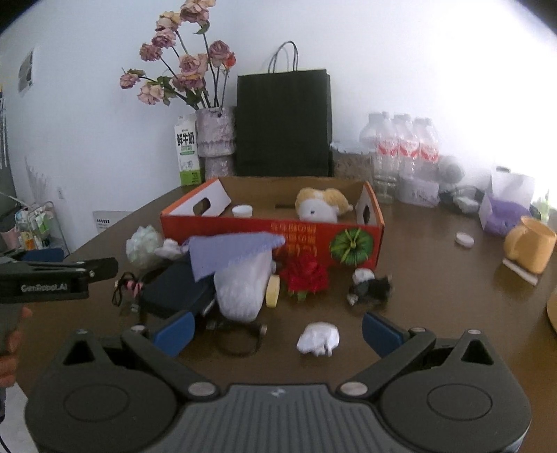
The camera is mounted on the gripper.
Find the distance between the point at column 334, row 321 and the camera. [centimeters] Leave out the unit.
Answer: 27.3
Between the point at column 201, row 187 and the point at column 102, row 262, which is nearer the lens?
Answer: point at column 102, row 262
Looking at this photo, what's the depth of the point at column 85, row 285? [centimeters] Leave out the unit.
Answer: 13.5
The point at column 348, row 170 — depth? [centimeters] Leave out the unit.
Answer: 63.1
For this image, determine the depth of the point at column 487, row 146. [centimeters] Leave out the unit.
Answer: 54.7
